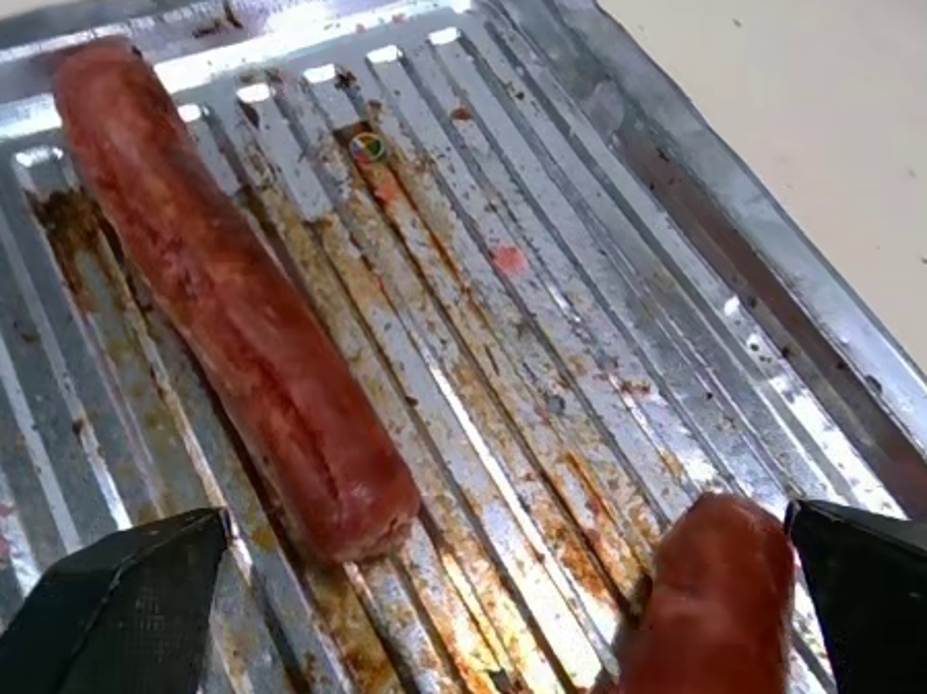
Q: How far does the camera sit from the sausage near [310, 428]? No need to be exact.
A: 0.11 metres.
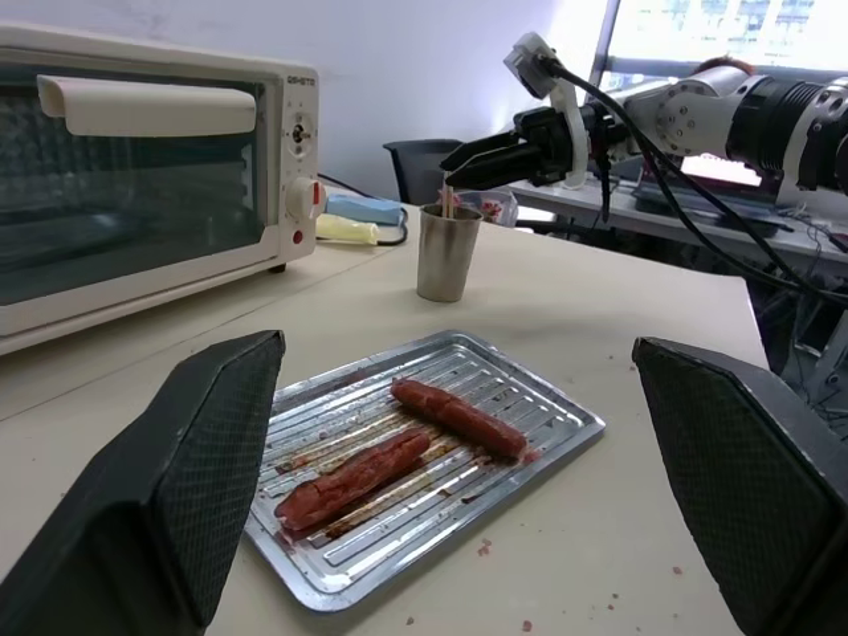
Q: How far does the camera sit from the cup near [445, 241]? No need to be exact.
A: 0.50 metres.
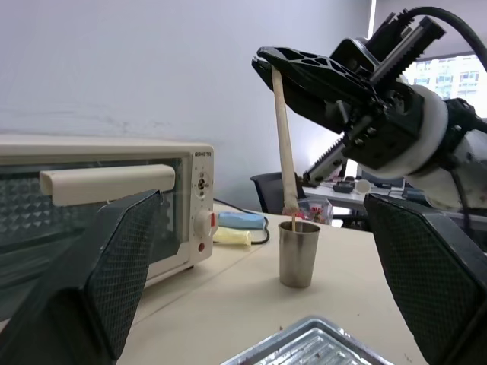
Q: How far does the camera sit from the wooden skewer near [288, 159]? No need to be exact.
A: 0.15 metres.
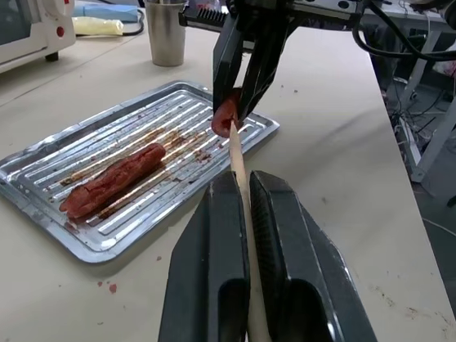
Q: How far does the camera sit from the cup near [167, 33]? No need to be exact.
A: 0.45 metres.
